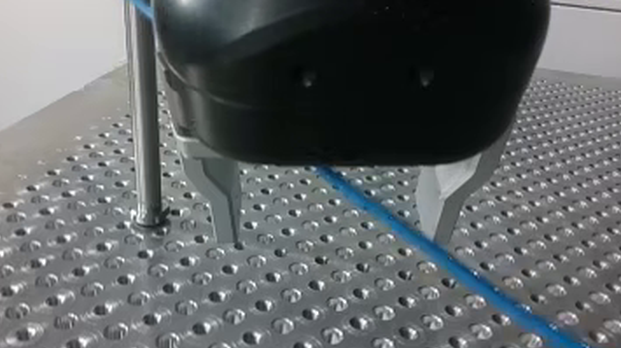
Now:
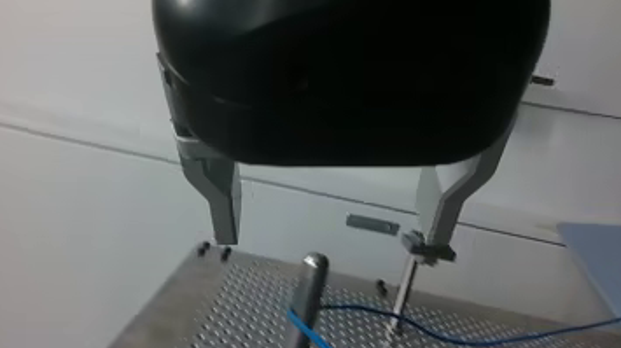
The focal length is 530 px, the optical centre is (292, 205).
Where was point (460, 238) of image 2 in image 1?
hidden
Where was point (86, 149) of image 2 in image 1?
out of view
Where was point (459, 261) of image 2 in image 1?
hidden
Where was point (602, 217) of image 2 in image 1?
out of view
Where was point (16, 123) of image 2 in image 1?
out of view
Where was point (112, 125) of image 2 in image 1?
out of view
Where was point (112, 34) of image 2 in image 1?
out of view
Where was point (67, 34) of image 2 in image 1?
out of view
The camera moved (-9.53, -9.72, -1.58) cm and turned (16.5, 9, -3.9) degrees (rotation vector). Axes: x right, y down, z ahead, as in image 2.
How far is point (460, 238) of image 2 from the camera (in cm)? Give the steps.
Same point in image 1: hidden, so can't triangulate
Estimated depth ≈ 116.7 cm
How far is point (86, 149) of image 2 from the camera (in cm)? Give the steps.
Same point in image 1: out of view, so can't triangulate
Estimated depth ≈ 116.0 cm
